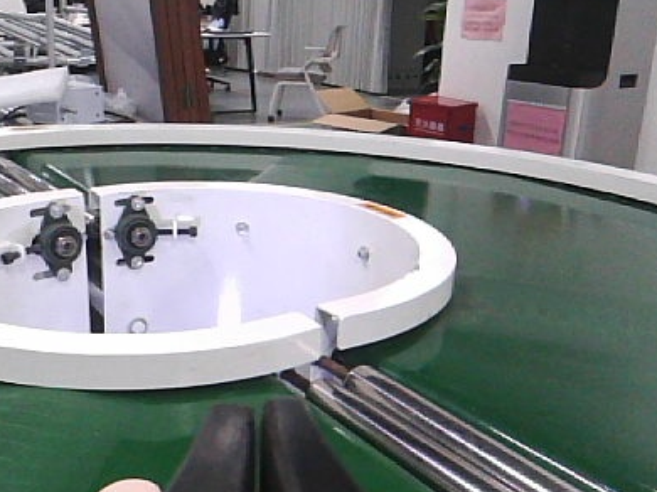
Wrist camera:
Operator: So how far is the surface at (x=472, y=304) from the surface at (x=46, y=344)?
A: 46.8 cm
B: 291.1 cm
C: 86.1 cm
D: 158.3 cm
Robot: A
Operator: For this image, is the surface at (x=627, y=422) less than 150 cm away from the camera?
A: No
B: Yes
Robot: B
Operator: Kindly provide the distance between the surface at (x=627, y=422) and the surface at (x=406, y=305).
A: 45.2 cm
B: 21.2 cm
Robot: B
Operator: How far is the surface at (x=352, y=160) from me, looking through this camera?
A: 590.8 cm
B: 311.3 cm
C: 164.1 cm
Robot: C
Operator: From where this photo was taken, how far away is the surface at (x=224, y=464)?
A: 9.5 cm
B: 15.8 cm
C: 26.4 cm
D: 5.7 cm
Robot: A
Operator: What is the distance between the camera and the surface at (x=46, y=344)?
A: 65.1 cm
B: 37.2 cm
Robot: A
